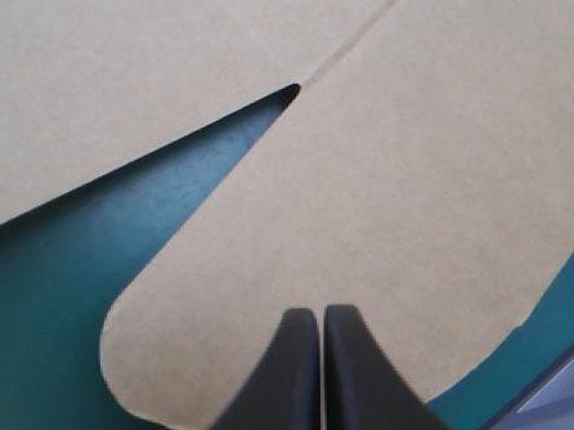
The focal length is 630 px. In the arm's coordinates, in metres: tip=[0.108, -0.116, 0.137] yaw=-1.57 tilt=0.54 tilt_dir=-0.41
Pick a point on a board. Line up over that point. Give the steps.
Board: pixel (424, 168)
Going straight down, the gripper lands at: (265, 325)
Offset right in the image ≈ 0.053 m
Offset up in the image ≈ 0.048 m
Image right, in the arm's axes = (cos(yaw), sin(yaw)) = (cos(-1.57), sin(-1.57)) = (0.001, -1.000)
Image up, in the arm's axes = (-sin(yaw), cos(yaw)) = (1.000, 0.001)
Move = offset right × image right + offset up × image up = 0.053 × (0.001, -1.000) + 0.048 × (1.000, 0.001) = (0.048, -0.053) m
Target = tip + move = (0.108, -0.116) + (0.048, -0.053) = (0.156, -0.169) m
Distance to move = √(0.048² + (-0.053)²) = 0.072 m
Already lined up (within 0.02 m)? 0.072 ≥ 0.02, so no
